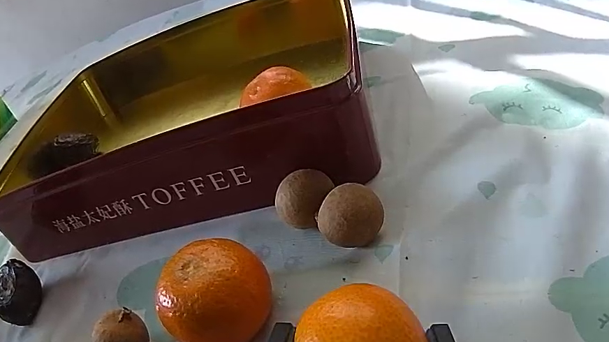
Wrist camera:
From where this photo was taken, how far away is the mandarin located at (276,81)? approximately 201 millimeters
Is the round brown fruit located at (349,216) more than 10 millimeters wide, edge to edge? yes
distance from camera to the small glossy dark fruit located at (15,299)? approximately 169 millimeters
camera to the round brown fruit located at (349,216) distance pls approximately 154 millimeters
